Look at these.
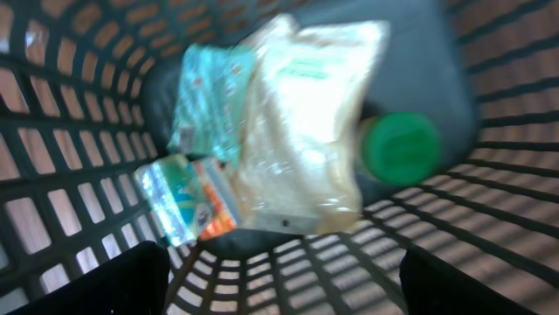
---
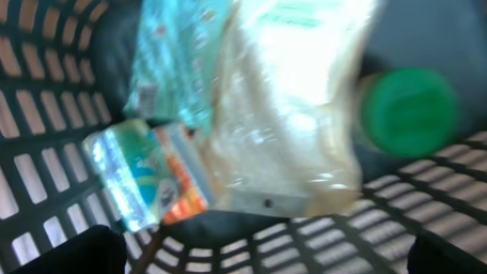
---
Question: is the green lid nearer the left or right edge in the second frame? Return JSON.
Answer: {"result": "right"}

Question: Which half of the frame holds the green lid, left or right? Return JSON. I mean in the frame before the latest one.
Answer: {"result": "right"}

